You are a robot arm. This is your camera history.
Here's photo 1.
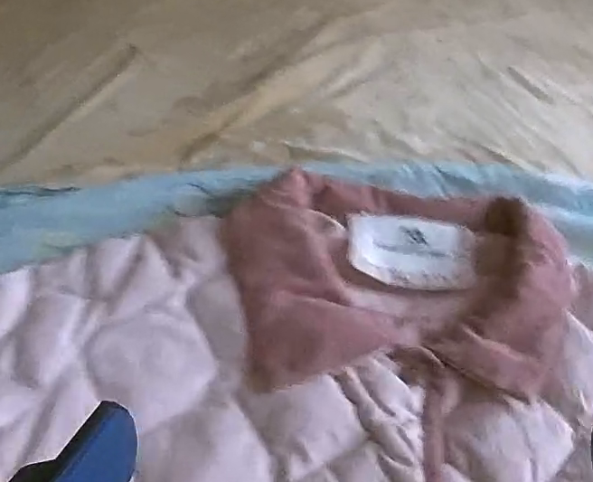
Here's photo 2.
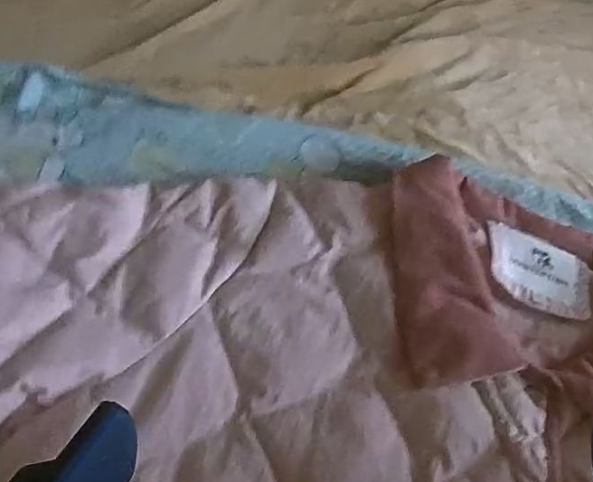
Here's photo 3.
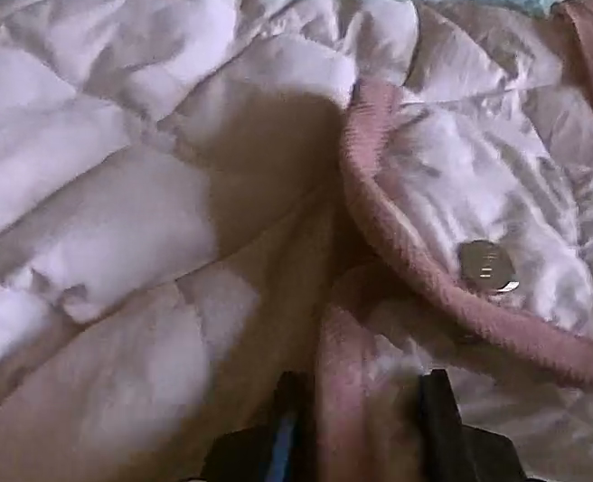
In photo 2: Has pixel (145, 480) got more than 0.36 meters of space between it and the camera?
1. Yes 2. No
2
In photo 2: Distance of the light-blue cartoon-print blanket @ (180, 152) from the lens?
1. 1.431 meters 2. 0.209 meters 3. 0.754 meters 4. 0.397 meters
4
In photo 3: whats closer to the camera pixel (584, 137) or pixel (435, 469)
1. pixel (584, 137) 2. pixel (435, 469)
2
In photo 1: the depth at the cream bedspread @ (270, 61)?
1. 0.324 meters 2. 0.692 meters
2
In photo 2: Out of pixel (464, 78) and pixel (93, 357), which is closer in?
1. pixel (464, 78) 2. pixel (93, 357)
2
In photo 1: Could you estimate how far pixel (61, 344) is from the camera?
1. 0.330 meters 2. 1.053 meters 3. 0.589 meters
1
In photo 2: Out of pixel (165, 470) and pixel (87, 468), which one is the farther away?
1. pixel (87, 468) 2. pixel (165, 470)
2
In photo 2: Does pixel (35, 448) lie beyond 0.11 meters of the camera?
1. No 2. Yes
2
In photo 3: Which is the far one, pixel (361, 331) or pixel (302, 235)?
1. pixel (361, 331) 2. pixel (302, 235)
2
